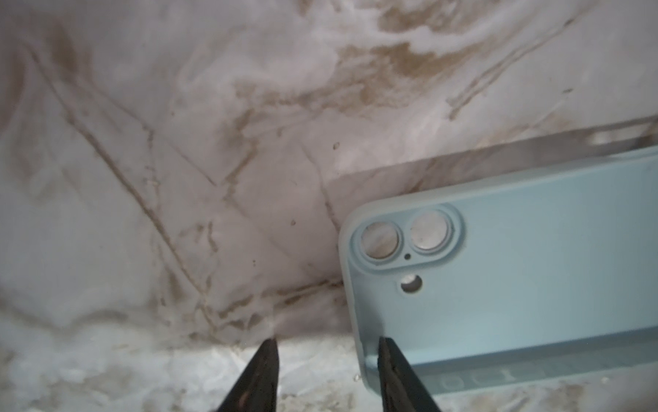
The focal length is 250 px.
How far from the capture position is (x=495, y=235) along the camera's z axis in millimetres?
88

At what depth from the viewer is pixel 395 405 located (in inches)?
2.86

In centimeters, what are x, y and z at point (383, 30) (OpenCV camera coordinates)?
(1.6, -4.9, 7.5)

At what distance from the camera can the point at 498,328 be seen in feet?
0.32

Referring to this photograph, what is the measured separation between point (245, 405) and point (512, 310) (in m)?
0.10

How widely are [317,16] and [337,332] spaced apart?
0.338ft

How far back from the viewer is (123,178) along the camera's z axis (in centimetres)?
8.7

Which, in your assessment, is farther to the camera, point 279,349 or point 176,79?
point 279,349

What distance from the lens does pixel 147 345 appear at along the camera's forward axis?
4.03 inches

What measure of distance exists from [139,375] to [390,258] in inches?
4.63

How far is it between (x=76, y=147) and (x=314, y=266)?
0.09 metres

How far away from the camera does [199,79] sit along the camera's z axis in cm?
8.0

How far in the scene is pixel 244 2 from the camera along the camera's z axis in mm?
75

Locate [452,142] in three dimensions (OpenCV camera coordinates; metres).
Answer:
(0.040, -0.019, 0.082)

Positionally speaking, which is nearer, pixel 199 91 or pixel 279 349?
pixel 199 91

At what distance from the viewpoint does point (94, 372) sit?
0.11m

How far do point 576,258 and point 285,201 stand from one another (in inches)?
4.20

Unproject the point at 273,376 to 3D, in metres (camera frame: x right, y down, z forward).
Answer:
(-0.019, 0.055, 0.084)

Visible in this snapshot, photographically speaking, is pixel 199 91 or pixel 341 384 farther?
pixel 341 384

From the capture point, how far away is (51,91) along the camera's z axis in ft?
0.27

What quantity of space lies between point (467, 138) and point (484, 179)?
0.047 feet
